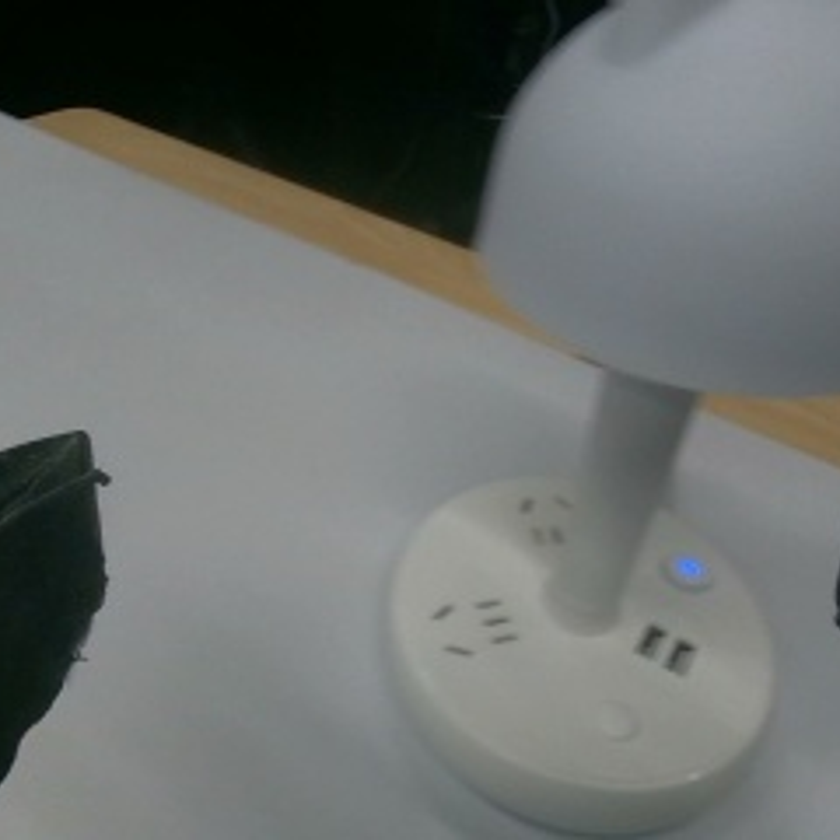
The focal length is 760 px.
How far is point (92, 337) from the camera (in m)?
0.377
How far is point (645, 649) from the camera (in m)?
0.221
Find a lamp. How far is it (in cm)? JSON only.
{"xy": [733, 187], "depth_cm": 12.3}
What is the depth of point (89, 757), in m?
0.216
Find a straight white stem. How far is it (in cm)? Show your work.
Location: (635, 428)
Edge pixels: (577, 494), (647, 517)
Apparent size = √((647 − 577)² + (517 − 494)²) = 74 px
Physical size ≈ 1.8 cm
Distance = focal length × physical size / apparent size = 760 × 1.8 / 74 = 18.5 cm
